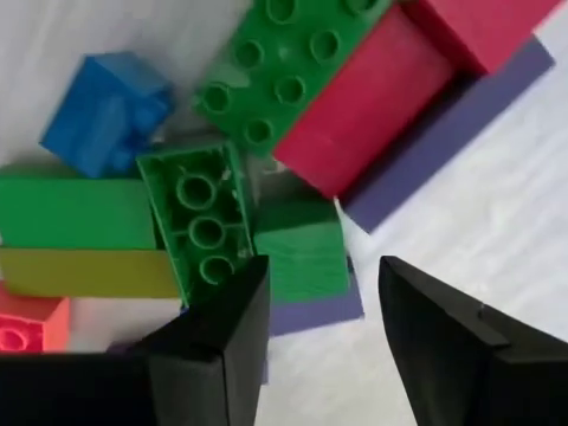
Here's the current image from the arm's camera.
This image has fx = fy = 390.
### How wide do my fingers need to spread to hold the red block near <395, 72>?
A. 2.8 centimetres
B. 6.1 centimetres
A.

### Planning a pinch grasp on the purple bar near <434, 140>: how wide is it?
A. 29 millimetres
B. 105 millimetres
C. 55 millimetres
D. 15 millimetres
D.

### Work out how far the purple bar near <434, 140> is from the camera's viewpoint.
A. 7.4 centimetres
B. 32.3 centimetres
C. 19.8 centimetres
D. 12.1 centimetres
D.

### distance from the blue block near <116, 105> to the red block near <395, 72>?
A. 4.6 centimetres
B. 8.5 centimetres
B.

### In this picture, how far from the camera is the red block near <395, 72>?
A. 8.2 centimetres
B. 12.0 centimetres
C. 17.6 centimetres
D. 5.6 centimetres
B.

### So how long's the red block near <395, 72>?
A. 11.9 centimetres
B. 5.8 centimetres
B.

